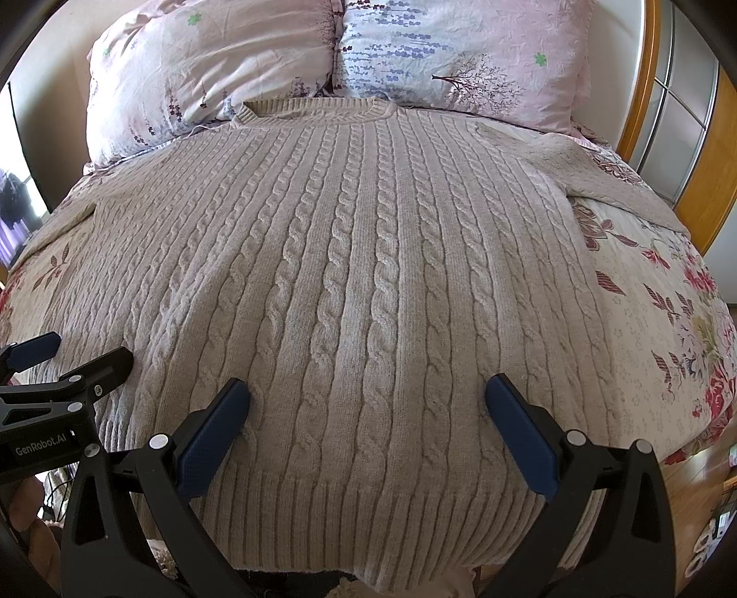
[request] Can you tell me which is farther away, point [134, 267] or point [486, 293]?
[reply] point [134, 267]
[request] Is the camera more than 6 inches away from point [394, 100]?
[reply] yes
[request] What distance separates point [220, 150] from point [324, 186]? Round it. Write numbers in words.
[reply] seven inches
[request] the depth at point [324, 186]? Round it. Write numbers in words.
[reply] eight inches
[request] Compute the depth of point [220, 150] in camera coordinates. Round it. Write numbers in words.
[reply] eleven inches
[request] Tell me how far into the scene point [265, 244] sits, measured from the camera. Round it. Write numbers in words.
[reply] six inches
